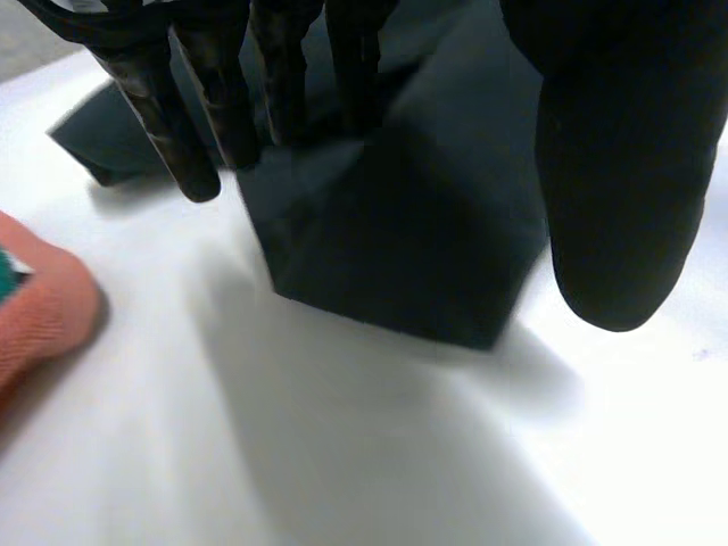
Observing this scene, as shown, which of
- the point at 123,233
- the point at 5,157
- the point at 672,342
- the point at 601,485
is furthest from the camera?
the point at 5,157

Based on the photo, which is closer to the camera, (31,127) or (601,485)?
(601,485)

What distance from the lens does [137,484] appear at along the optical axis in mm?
151

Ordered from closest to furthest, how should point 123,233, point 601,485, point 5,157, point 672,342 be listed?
point 601,485 < point 672,342 < point 123,233 < point 5,157

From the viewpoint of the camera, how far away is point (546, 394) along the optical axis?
0.149 meters

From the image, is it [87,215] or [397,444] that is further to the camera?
[87,215]

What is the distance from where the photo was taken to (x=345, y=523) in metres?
0.135

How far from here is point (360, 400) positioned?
0.157 metres

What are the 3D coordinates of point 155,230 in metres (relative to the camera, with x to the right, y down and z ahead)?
(-0.113, -0.025, 0.239)

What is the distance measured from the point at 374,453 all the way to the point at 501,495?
4.0 centimetres

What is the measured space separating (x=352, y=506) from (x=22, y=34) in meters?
0.745

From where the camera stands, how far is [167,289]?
0.672ft

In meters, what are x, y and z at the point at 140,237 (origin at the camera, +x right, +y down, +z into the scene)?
(-0.120, -0.021, 0.237)

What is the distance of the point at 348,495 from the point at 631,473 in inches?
3.35

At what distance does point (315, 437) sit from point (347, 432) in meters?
0.011

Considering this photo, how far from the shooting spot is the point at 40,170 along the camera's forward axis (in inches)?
13.60

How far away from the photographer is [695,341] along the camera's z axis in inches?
6.01

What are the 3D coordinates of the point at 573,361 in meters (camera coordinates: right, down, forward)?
(0.072, 0.029, 0.154)

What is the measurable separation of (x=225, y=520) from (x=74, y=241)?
0.627 ft

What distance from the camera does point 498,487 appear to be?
13.4 cm

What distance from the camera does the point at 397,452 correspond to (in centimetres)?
14.5

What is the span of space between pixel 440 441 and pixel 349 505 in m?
0.035

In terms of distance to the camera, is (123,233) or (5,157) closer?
(123,233)
